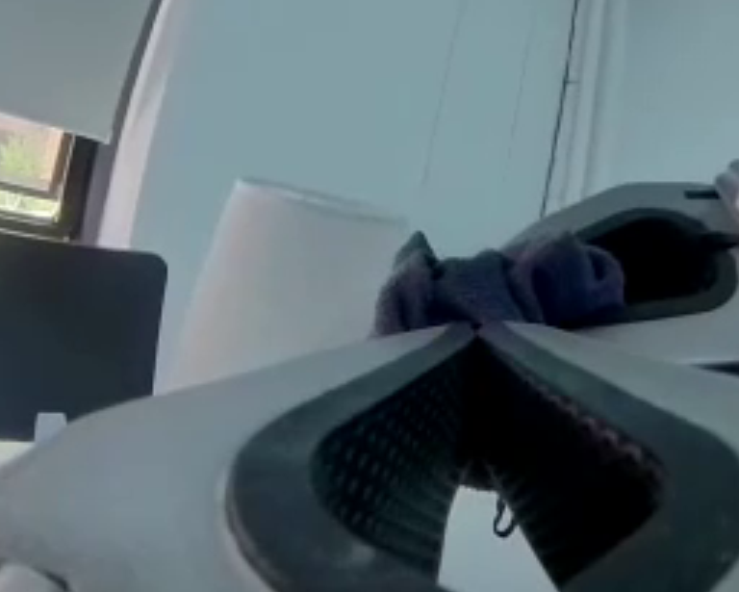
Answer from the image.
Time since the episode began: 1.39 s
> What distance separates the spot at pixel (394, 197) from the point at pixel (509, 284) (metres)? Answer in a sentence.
Between the spot at pixel (394, 197) and the point at pixel (509, 284), the distance is 0.785 m.
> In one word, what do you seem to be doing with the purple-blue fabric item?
Holding
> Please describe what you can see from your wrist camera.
I see my pale gripper with dark ribbed fingers, and a bunched-up purple-blue fabric item just beyond it. Behind that are a white lampshade-like shape, a dark panel with rounded corners and a pale blue-grey wall. A partly covered window is at the upper left, and another pale gripper-like part with a dark opening is on the right.
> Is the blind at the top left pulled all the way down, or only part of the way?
It is only part of the way down, leaving some of the window uncovered.
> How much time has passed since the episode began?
1.39 seconds have passed since the episode began.
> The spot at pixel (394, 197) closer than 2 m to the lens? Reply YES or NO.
YES
